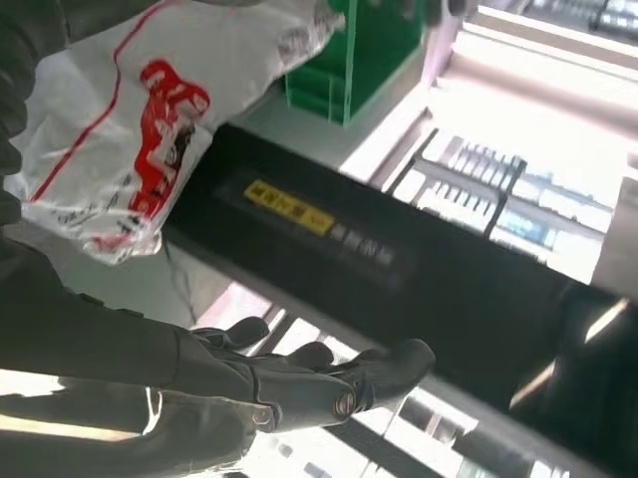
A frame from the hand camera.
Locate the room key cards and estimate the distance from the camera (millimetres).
can't see any room key cards
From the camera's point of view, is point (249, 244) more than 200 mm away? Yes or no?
yes
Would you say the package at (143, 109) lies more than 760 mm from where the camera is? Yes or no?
no
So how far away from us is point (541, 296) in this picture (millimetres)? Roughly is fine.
333
